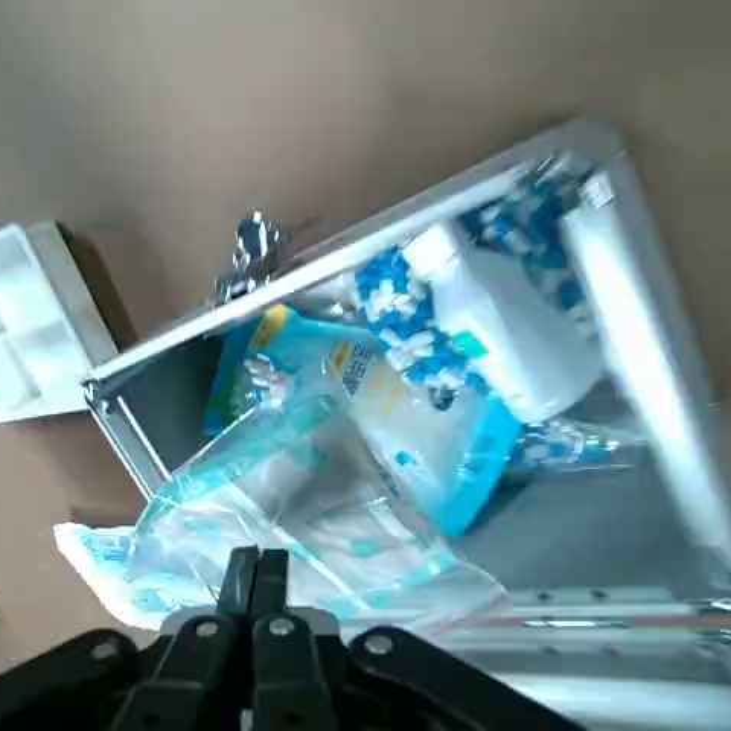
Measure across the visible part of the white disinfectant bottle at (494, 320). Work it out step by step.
Physical size: about 4.1 cm
Edges: (461, 350), (534, 285)
Size in pixels = sqrt((534 - 461)^2 + (350 - 285)^2) = 98 px
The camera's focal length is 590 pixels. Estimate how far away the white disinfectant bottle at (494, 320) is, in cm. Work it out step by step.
Distance from the camera = focal length * physical size / size in pixels = 590 * 4.1 / 98 = 24.7 cm
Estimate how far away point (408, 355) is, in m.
0.287
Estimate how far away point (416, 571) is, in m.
0.177
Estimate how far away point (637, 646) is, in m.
0.216
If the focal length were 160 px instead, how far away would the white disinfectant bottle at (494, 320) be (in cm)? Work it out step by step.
Distance from the camera = focal length * physical size / size in pixels = 160 * 4.1 / 98 = 6.7 cm
